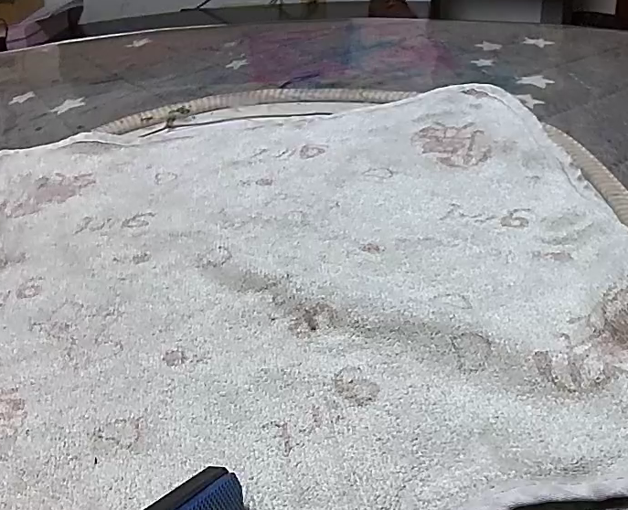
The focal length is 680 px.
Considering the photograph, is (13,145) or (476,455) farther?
(13,145)

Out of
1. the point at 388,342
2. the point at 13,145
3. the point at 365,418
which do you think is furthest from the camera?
the point at 13,145

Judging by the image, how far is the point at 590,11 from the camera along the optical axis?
2.011 m

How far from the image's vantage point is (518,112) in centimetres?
33.0

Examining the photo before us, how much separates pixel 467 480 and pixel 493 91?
0.828 feet

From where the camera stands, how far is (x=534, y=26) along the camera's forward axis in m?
0.507

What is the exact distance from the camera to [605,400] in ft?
0.546

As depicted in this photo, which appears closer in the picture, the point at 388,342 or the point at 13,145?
the point at 388,342

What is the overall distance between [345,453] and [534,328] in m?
0.075

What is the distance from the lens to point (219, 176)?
309mm

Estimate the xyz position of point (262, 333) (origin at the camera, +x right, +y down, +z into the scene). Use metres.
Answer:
(-0.016, 0.024, 0.212)

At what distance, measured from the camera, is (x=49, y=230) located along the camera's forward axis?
0.283 m

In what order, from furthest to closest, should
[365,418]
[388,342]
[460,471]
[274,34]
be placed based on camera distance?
[274,34] > [388,342] > [365,418] > [460,471]

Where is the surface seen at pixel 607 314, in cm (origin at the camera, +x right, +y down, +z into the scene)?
(8.7, 1.7, 18.9)

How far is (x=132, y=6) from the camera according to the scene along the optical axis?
91.10 inches

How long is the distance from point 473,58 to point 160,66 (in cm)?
21.7

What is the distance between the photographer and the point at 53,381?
0.201 m

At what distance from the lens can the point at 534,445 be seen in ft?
0.519

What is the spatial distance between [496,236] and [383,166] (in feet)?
0.252

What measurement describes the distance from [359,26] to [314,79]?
0.424 feet

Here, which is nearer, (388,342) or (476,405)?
(476,405)

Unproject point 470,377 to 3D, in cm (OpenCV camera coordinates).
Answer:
(4.3, 3.4, 18.4)

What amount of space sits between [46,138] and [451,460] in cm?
31.2
